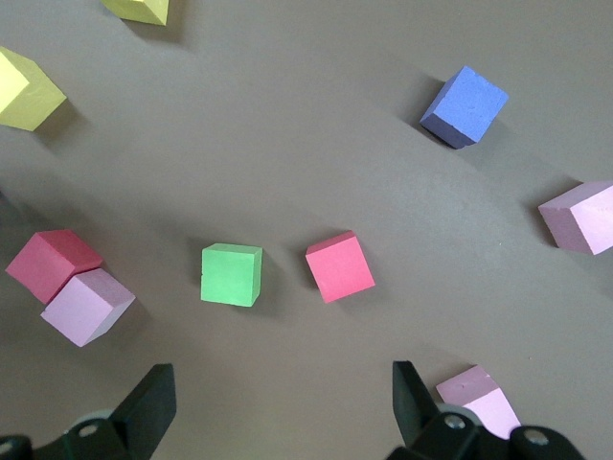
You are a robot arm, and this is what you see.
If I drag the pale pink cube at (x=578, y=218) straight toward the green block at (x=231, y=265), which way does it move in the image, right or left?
Left
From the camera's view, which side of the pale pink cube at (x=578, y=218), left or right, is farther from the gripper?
Right
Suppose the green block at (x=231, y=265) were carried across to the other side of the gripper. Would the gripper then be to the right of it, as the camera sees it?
No
